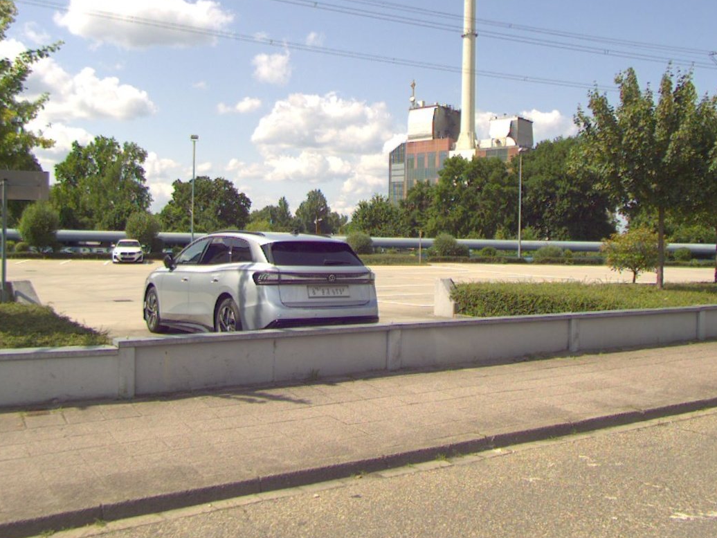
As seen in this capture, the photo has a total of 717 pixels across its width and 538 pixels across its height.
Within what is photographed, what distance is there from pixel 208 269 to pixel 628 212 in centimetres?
883

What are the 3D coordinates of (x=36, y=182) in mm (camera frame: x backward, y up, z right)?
(-9480, 1200, -4660)

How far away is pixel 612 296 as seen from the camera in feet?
35.9

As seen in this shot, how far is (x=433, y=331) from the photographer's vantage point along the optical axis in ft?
26.6

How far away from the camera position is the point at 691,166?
12.7 m

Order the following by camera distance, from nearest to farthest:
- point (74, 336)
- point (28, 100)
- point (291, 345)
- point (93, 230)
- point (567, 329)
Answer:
point (74, 336), point (291, 345), point (28, 100), point (567, 329), point (93, 230)

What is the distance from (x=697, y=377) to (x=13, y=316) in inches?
291

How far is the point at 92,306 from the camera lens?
45.2 feet

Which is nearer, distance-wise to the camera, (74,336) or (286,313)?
(74,336)

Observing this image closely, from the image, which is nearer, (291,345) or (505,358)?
(291,345)

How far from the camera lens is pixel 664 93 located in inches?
492

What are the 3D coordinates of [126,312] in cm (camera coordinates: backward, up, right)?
(-1280, -80, -444)

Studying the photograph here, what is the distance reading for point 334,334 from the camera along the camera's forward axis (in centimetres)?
736

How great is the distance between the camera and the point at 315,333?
7206mm

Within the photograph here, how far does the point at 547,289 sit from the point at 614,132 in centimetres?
323

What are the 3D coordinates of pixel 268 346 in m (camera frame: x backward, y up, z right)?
(-6.95, -0.76, -0.93)

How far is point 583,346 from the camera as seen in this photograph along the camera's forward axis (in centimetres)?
953

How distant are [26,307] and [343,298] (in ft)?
12.3

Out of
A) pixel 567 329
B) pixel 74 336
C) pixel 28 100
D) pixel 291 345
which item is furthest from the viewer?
pixel 567 329

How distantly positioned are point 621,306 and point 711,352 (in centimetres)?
123

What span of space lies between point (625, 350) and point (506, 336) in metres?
1.79

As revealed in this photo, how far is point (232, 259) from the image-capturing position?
26.9 feet

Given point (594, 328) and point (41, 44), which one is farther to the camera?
point (594, 328)
